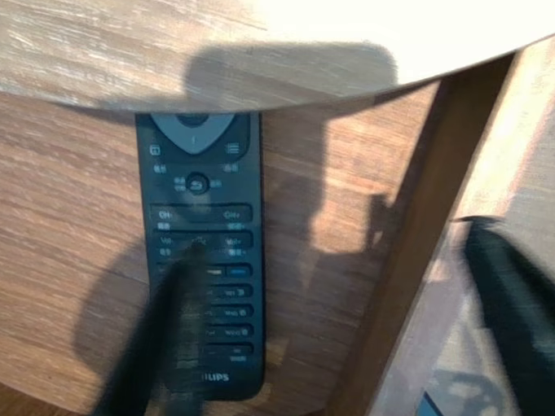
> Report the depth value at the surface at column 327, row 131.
Approximately 8.7 in.
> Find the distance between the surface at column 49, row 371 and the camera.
9.7 in.
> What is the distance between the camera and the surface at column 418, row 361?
The camera is 6.4 in from the surface at column 418, row 361.
